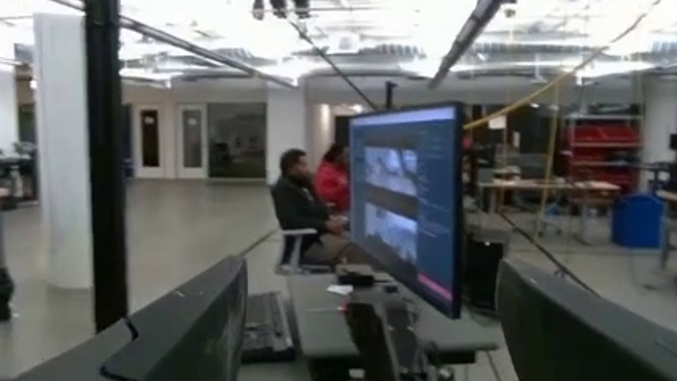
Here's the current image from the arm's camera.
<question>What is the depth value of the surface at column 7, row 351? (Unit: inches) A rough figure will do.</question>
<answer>119</answer>
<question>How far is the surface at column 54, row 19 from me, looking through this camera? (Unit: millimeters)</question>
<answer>3678</answer>
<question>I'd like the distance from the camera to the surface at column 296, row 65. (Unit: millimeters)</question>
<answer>5446</answer>
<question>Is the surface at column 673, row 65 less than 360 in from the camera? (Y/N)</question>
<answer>Y</answer>
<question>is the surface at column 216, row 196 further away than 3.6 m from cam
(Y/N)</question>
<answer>Y</answer>
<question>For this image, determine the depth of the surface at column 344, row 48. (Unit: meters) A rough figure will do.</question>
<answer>5.37</answer>
